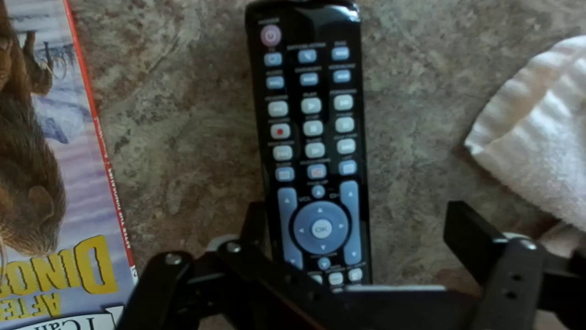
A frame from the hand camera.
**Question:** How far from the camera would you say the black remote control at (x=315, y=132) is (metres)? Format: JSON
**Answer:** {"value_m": 0.136}

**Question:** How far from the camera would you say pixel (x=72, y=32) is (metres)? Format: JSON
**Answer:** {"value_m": 0.155}

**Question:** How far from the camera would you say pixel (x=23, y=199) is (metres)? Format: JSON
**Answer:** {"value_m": 0.165}

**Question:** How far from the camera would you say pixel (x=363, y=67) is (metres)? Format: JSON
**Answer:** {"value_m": 0.164}

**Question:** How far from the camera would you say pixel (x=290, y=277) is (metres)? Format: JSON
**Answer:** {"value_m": 0.092}

